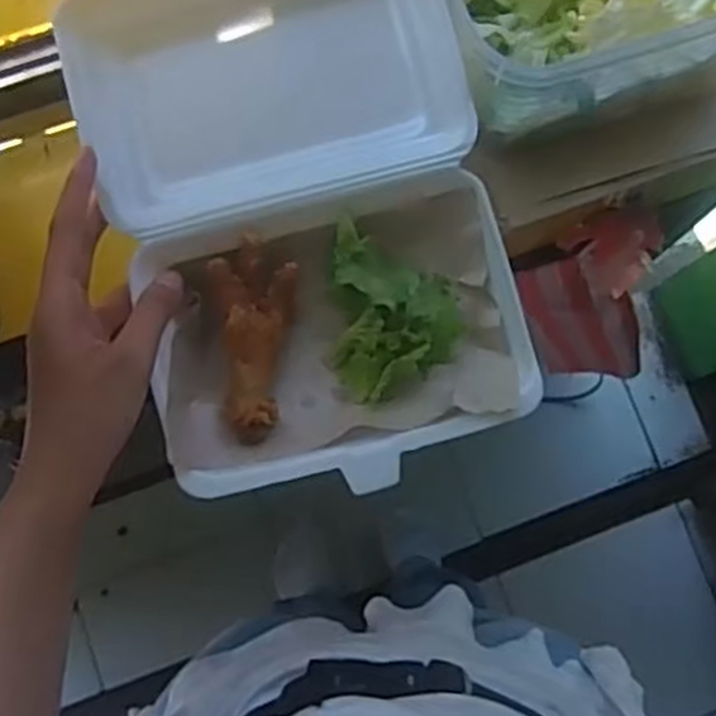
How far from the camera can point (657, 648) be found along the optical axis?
1332mm

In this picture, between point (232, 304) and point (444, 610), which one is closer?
point (232, 304)

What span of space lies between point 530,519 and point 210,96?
102.8 centimetres

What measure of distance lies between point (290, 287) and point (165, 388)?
0.080m

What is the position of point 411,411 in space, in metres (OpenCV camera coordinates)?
(0.027, 0.026, 0.442)

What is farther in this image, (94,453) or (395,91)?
(395,91)

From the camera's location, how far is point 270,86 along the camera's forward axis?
1.544 ft

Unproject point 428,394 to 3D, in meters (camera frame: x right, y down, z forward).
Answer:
(0.035, 0.017, 0.448)

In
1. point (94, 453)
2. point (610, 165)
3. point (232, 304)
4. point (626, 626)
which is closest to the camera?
point (94, 453)

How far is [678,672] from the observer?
4.331 feet

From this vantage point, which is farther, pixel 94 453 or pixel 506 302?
pixel 506 302

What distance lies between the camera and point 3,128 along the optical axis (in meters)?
0.552

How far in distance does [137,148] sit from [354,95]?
117 millimetres

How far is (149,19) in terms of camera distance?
1.465ft

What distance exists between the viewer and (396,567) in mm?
1293

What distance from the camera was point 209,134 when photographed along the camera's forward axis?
1.528 feet

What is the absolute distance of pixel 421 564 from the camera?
130.5 cm

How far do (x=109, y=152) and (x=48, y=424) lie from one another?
0.144m

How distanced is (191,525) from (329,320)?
3.092 ft

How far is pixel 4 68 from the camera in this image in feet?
1.717

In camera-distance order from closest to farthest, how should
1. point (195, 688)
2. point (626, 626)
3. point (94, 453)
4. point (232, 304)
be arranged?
point (94, 453) → point (232, 304) → point (195, 688) → point (626, 626)

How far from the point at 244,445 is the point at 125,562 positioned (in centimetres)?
97.1

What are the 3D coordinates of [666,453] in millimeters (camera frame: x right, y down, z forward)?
(474, 144, 1369)
